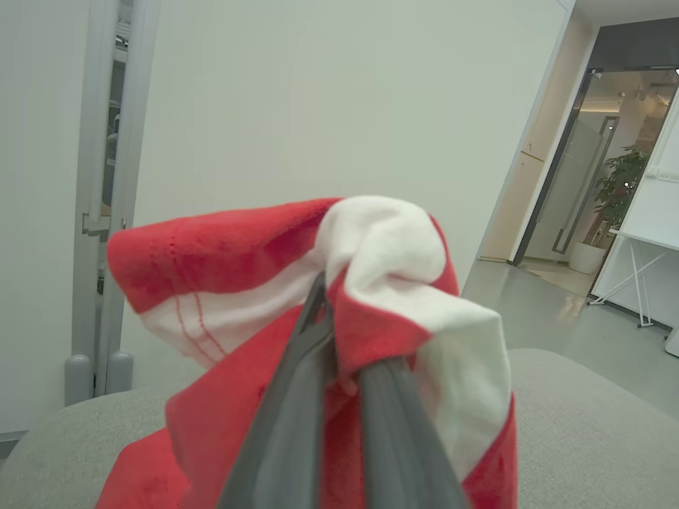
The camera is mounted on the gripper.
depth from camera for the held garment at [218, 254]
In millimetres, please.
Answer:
104 millimetres
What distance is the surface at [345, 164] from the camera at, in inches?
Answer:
29 inches
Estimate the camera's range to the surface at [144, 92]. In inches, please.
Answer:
21 inches
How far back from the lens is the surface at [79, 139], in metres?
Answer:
0.50 metres
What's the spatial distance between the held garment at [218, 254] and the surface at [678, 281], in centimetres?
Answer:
364 centimetres
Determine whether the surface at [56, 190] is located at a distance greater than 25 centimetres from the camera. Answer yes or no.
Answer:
yes
